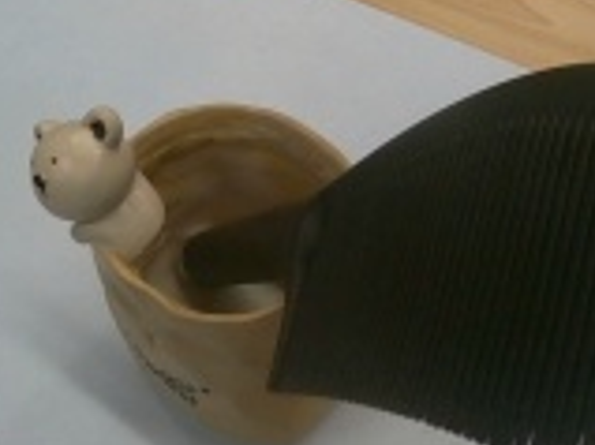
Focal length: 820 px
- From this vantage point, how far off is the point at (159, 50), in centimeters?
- Approximately 38.1 centimeters.
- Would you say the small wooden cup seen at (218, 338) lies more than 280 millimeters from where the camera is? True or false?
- False
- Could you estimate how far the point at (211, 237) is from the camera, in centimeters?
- 25.1 centimeters.
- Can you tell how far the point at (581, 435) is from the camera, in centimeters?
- Around 8.3 centimeters.
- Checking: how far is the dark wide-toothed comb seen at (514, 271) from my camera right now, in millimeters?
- I'd estimate 103 millimeters.
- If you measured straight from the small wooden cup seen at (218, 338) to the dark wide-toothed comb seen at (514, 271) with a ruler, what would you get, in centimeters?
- That's roughly 10.6 centimeters.
